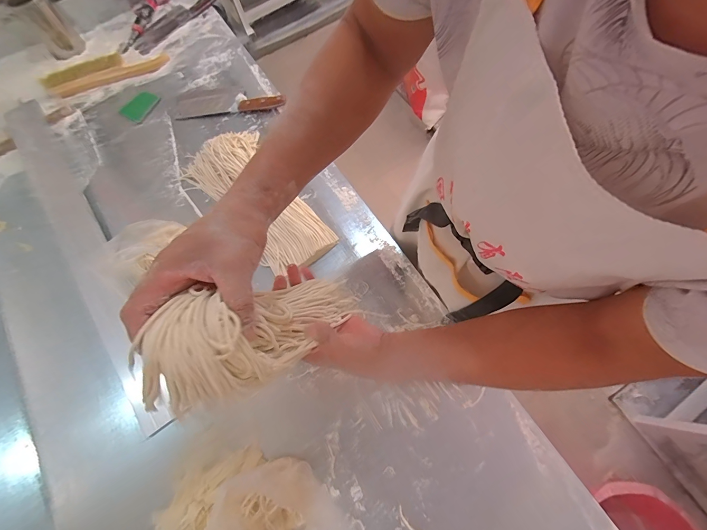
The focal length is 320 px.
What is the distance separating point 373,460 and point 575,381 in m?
0.374

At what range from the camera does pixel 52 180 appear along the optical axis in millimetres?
847

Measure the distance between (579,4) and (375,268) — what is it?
545 mm

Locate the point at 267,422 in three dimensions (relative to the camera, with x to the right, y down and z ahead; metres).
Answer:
(-0.158, 0.291, 0.598)

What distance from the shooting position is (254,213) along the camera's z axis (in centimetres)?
30.0

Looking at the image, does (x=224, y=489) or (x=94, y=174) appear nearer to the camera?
(x=224, y=489)

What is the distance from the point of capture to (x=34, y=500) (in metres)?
0.581

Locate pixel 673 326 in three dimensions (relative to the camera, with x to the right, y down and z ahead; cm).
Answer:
(23.7, 4.6, 24.0)

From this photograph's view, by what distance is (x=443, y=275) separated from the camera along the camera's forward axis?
0.558 m

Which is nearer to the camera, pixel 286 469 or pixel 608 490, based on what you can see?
pixel 286 469

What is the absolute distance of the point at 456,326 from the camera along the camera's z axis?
39.9 centimetres

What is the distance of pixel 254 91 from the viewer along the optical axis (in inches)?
35.31

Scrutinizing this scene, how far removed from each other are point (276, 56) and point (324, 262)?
7.331 feet

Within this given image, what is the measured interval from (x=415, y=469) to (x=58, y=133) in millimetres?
1212

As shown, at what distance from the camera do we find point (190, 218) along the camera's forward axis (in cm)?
78.1

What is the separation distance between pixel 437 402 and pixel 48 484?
0.734 meters

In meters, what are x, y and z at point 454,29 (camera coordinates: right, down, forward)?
(0.087, -0.203, 0.280)

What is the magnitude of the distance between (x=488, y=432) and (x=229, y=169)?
0.763 m

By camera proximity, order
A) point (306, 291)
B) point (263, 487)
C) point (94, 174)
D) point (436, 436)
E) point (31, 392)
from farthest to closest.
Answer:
1. point (94, 174)
2. point (31, 392)
3. point (436, 436)
4. point (263, 487)
5. point (306, 291)

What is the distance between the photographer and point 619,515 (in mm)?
1249

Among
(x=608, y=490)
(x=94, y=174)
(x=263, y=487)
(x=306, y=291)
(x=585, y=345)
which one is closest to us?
(x=585, y=345)

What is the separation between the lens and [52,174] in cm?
84.7

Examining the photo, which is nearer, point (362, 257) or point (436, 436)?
point (436, 436)
